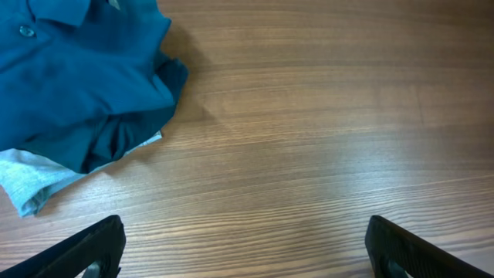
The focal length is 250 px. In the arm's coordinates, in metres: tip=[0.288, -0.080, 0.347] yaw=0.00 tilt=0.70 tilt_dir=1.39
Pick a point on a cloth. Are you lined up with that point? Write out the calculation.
Cloth: at (35, 177)
Spot straight below the gripper: (215, 204)
Offset right in the image ≈ -0.264 m
Offset up in the image ≈ 0.036 m
Image right, in the arm's axes = (cos(yaw), sin(yaw)) = (cos(0.00), sin(0.00)) = (1.000, 0.000)
Image up, in the arm's axes = (-sin(yaw), cos(yaw)) = (0.000, 1.000)
Move = offset right × image right + offset up × image up = -0.264 × (1.000, 0.000) + 0.036 × (0.000, 1.000) = (-0.264, 0.036) m
Target = tip + move = (0.288, -0.080) + (-0.264, 0.036) = (0.024, -0.044) m
Length of the move = √((-0.264)² + 0.036²) = 0.266 m
Lined up (within 0.02 m)? 0.266 ≥ 0.02, so no
